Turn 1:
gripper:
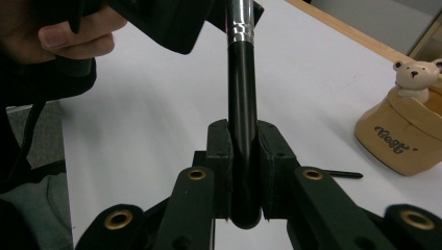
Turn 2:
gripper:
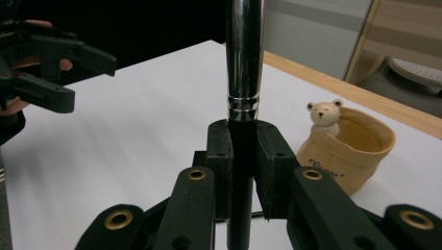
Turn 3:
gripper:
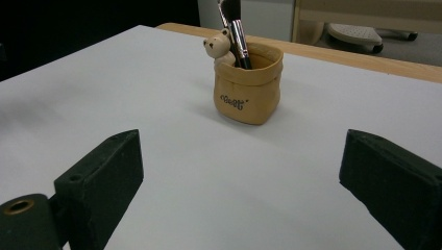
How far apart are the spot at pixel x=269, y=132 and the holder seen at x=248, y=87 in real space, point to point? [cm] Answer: Roughly 6.1 cm.
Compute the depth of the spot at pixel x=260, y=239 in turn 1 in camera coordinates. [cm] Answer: Roughly 18.5 cm.
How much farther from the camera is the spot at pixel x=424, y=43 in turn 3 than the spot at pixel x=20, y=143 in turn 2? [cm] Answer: 127.0 cm.
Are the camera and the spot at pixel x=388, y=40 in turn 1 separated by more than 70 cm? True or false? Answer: True.
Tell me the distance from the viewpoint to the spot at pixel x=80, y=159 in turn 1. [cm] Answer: Roughly 22.7 cm.
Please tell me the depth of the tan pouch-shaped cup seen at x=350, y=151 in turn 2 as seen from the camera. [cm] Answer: Roughly 21.7 cm.
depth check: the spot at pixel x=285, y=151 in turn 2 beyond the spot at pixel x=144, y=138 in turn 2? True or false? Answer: False.
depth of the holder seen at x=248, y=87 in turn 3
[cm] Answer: Roughly 24.4 cm.
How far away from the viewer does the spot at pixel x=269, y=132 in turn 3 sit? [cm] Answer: Roughly 26.8 cm.
